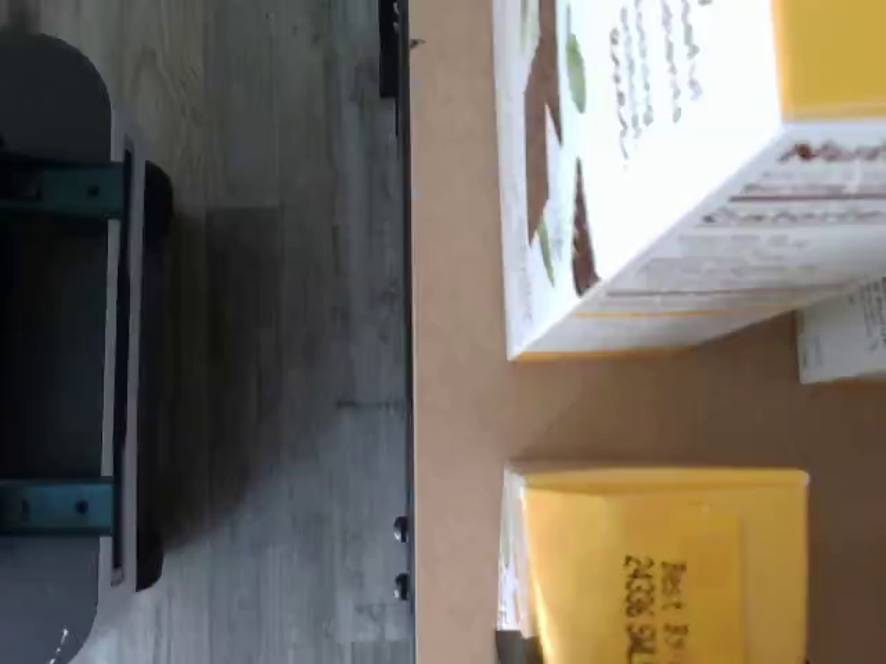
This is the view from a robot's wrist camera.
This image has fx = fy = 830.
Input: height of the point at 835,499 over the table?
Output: around 0.0 cm
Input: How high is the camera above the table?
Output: around 26.4 cm
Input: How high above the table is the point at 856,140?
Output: around 19.3 cm
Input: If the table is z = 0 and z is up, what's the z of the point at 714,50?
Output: around 18.8 cm
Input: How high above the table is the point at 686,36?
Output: around 18.1 cm
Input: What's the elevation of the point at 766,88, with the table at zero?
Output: around 19.6 cm
